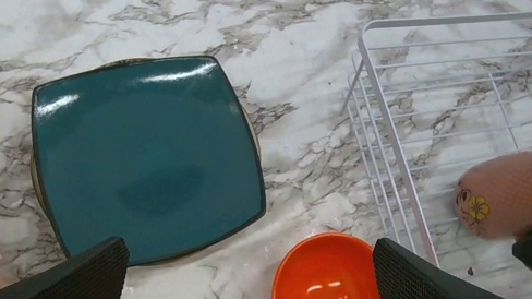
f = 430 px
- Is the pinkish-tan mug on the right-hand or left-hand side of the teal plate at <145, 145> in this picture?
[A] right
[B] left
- A
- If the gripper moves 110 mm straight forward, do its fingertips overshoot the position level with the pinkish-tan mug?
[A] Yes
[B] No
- B
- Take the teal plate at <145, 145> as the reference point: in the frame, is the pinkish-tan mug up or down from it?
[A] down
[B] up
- A
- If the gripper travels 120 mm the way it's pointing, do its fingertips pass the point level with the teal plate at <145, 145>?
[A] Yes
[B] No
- B
